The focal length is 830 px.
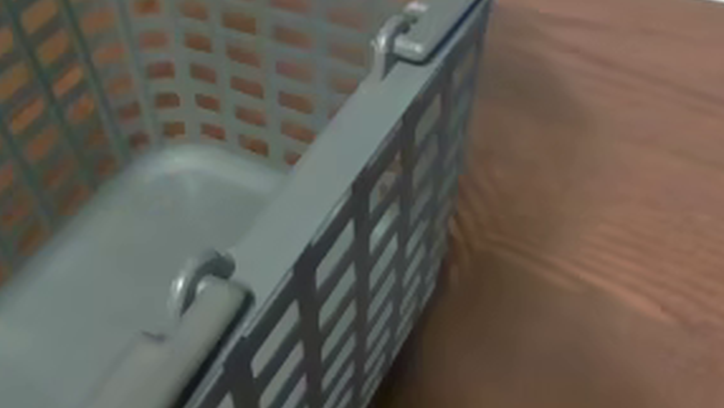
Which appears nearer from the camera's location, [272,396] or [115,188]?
[272,396]

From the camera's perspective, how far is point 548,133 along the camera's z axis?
23.99 inches

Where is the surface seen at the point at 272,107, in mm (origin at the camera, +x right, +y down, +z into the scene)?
(-55, -59, 502)

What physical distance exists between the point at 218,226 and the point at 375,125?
31.9 centimetres

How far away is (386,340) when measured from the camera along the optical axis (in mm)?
396

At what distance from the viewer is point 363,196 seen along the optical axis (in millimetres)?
266

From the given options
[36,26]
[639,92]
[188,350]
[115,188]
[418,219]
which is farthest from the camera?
[639,92]

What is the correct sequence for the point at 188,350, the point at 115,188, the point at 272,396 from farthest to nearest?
1. the point at 115,188
2. the point at 272,396
3. the point at 188,350

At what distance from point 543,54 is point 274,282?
1.745ft

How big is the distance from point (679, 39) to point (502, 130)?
189 mm

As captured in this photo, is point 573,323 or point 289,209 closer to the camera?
point 289,209

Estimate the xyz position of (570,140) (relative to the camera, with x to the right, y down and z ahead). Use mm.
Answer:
(151, -46, 602)

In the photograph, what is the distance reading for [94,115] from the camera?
0.51 meters

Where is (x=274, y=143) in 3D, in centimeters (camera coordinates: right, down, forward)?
(-5.6, -3.9, 52.4)

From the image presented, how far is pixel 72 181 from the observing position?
506mm

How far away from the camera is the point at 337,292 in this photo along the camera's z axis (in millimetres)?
289

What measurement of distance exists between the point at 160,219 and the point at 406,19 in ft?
1.08

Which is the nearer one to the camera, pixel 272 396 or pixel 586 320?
pixel 272 396

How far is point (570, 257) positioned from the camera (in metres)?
0.53

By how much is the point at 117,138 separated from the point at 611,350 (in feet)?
1.09

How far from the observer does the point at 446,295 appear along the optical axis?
20.12 inches

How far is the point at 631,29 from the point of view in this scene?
27.16 inches

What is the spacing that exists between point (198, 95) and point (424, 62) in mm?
329
